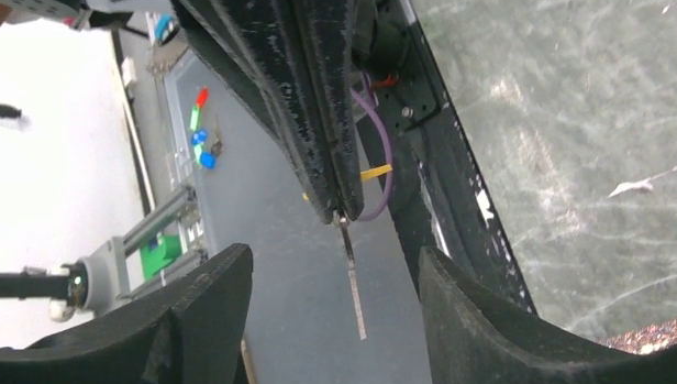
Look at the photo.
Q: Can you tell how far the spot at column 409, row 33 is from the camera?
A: 0.563 m.
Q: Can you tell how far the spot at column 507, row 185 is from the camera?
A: 0.475 m.
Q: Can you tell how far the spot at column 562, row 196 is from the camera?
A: 0.439 m.
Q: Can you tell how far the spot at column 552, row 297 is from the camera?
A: 0.440 m.
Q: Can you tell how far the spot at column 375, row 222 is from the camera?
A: 0.582 m.
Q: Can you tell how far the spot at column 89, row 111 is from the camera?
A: 2.608 m.
